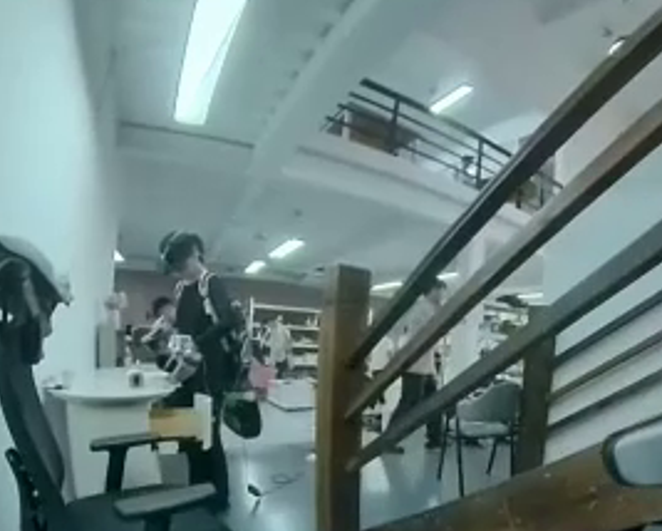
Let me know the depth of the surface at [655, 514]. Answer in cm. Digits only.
41.1
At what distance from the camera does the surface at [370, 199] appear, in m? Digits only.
3.999
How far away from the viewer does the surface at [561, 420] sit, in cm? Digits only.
186.7
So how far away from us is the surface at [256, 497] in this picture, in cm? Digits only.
218.9
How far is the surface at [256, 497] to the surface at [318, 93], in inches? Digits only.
99.8
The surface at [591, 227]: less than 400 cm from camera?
Yep
